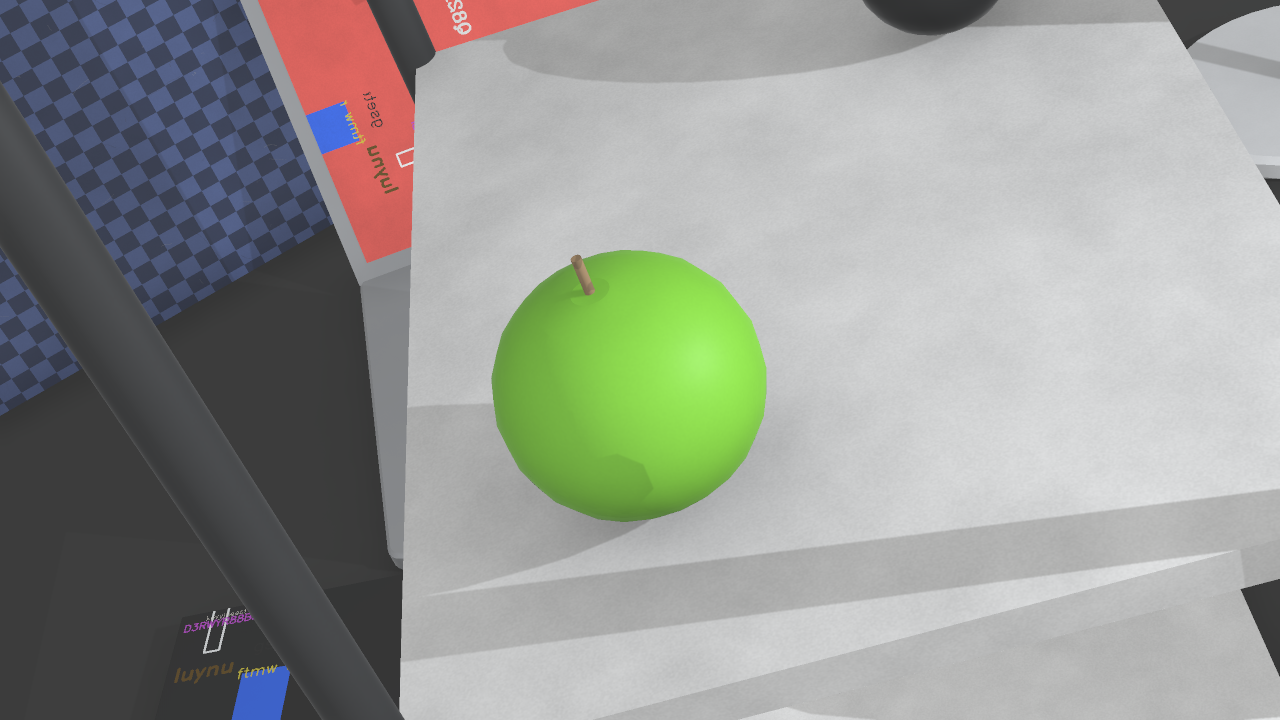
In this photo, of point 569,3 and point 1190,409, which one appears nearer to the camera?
point 1190,409

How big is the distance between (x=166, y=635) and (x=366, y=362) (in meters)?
0.192

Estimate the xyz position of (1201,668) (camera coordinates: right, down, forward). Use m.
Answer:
(0.211, 0.116, 0.689)

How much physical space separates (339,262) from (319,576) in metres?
0.255

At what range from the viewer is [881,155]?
20.74 inches

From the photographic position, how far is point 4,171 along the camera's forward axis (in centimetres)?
29.7

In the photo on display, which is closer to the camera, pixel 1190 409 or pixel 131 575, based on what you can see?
pixel 1190 409

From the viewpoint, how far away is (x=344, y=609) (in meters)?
0.854

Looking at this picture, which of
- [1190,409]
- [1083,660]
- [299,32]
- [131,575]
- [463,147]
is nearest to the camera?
[1190,409]

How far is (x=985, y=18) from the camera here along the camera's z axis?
1.843 feet

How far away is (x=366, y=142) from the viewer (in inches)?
40.21

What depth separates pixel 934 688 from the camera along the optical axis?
71.9cm

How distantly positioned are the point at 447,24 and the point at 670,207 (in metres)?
0.501

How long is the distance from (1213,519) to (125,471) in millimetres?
727

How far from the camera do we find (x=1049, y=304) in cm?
46.1

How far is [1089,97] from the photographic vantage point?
517 millimetres

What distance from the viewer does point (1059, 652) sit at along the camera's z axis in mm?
714

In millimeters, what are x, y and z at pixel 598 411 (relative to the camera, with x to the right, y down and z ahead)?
(-9, 11, 408)

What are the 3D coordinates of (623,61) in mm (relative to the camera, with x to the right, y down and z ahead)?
(-5, -99, 607)

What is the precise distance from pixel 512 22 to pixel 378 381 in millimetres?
211

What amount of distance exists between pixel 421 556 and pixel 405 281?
0.581 m

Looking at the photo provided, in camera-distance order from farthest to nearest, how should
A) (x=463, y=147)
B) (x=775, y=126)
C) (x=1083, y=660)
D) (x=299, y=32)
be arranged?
(x=299, y=32), (x=1083, y=660), (x=463, y=147), (x=775, y=126)

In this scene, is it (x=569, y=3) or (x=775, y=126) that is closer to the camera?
(x=775, y=126)
